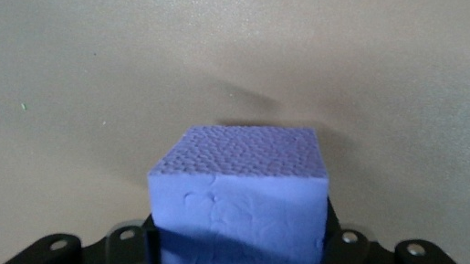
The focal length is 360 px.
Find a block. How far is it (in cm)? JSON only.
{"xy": [240, 193], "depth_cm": 11.3}
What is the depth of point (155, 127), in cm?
20.7
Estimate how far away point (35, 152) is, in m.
0.214
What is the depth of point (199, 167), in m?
0.119
